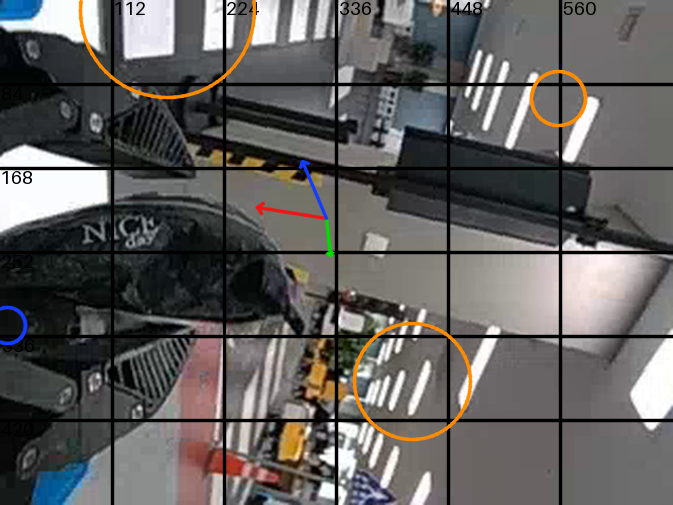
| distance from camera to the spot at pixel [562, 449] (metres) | 3.02 |
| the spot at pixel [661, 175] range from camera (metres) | 2.65 |
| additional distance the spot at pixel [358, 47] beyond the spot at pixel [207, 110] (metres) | 3.97 |
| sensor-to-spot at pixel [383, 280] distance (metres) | 2.68 |
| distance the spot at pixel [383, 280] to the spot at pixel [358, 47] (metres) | 4.89 |
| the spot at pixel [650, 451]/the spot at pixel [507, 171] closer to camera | spot at pixel [507, 171] |
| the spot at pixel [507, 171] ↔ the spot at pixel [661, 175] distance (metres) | 1.65 |
